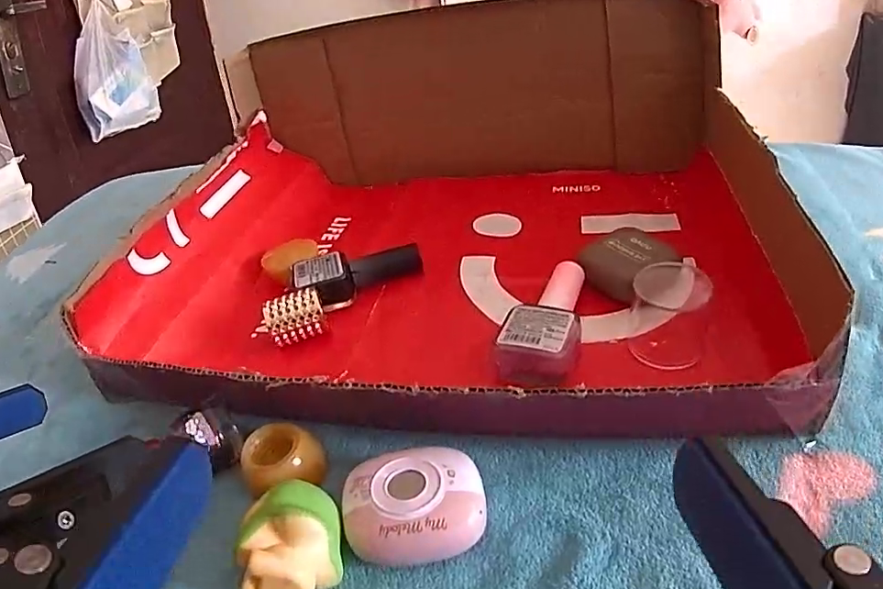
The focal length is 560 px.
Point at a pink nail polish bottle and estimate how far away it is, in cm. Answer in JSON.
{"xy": [537, 348], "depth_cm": 23.2}
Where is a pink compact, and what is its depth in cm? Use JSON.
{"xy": [410, 505], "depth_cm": 17.6}
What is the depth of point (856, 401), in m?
0.194
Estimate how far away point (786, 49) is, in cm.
118.9
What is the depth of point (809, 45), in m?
1.168
